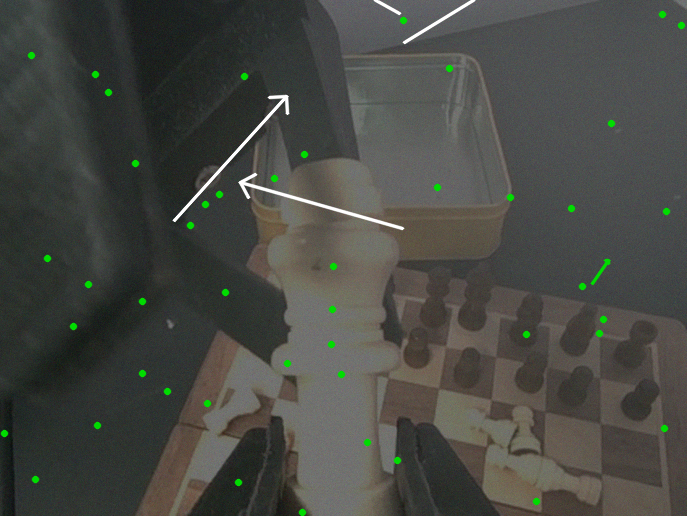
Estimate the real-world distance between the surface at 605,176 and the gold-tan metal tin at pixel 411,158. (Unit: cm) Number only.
15.9

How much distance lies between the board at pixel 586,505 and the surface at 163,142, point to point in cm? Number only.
30.7

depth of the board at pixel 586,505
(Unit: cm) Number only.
33.4

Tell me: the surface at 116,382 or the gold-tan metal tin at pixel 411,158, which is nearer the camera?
surface at 116,382

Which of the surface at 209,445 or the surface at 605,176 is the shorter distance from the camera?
surface at 209,445

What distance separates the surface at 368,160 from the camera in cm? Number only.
54.4

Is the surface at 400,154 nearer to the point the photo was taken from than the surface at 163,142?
nope

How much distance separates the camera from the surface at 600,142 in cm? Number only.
55.2

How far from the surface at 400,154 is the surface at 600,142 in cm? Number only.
17.4

